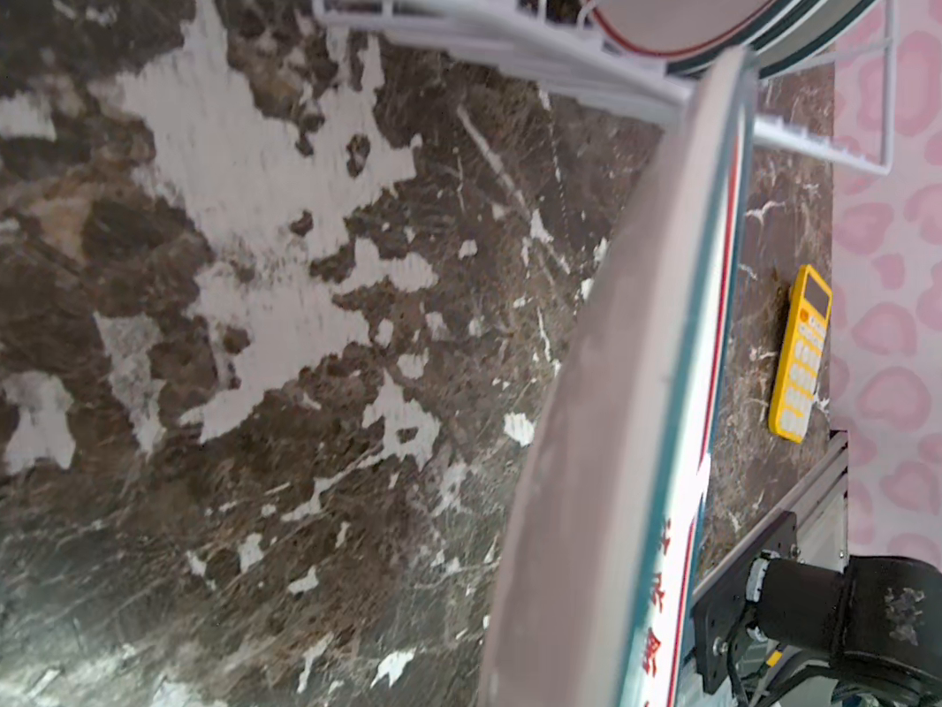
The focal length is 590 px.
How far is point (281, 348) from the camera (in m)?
0.190
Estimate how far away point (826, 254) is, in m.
0.610
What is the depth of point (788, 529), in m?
0.551
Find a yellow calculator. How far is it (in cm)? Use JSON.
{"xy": [801, 355], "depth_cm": 52.8}
